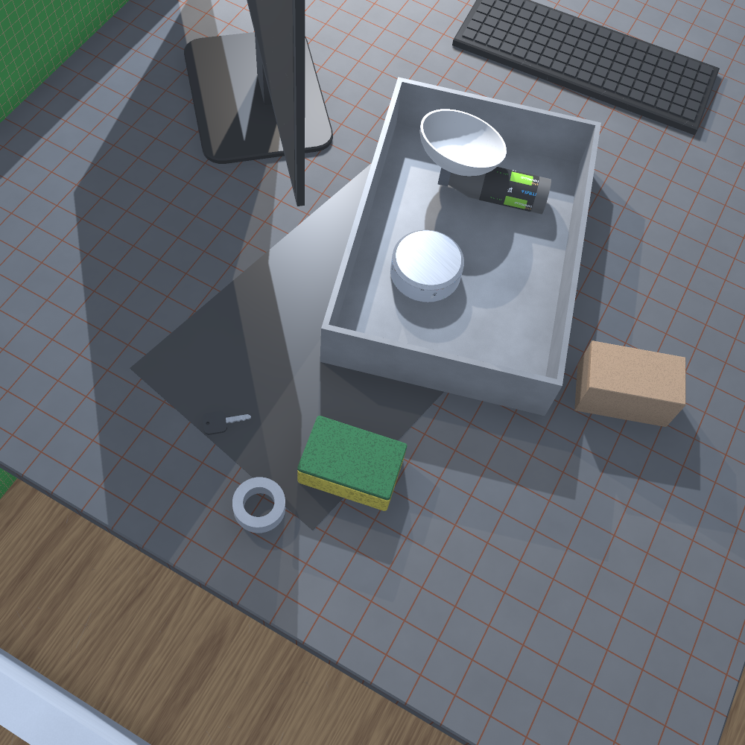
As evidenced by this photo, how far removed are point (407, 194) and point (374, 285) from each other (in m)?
0.146

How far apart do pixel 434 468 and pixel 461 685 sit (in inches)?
8.77

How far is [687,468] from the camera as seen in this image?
38.09 inches

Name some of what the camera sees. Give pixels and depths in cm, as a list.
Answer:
- box (630, 384): 94.4 cm
- keyboard (590, 59): 122.8 cm

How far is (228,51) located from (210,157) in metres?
0.186

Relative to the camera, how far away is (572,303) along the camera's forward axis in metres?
0.966

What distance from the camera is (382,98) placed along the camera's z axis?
1.190 m

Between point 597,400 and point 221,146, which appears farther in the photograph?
point 221,146

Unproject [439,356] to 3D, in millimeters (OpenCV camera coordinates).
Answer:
(70, -17, 924)

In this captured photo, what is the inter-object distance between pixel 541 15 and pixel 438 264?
48.8 centimetres

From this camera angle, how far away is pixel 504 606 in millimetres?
883

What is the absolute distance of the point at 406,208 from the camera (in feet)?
3.615

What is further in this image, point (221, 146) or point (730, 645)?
point (221, 146)

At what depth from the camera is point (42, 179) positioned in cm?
108.8

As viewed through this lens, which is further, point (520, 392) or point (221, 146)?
point (221, 146)

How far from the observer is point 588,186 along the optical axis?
1.045 meters

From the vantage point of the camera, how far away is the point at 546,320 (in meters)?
1.039

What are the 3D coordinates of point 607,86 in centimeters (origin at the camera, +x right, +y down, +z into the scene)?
(32.3, -39.3, 120.7)
